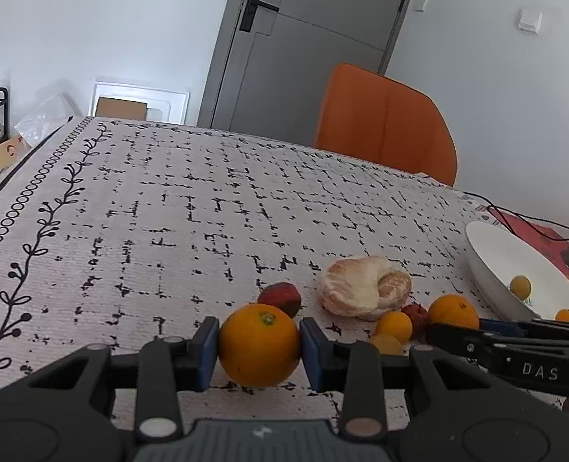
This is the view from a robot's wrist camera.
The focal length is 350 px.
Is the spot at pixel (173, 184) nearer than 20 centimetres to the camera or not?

no

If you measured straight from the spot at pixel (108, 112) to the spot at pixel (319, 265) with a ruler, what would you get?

153.8 centimetres

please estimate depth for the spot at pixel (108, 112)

141.6 centimetres

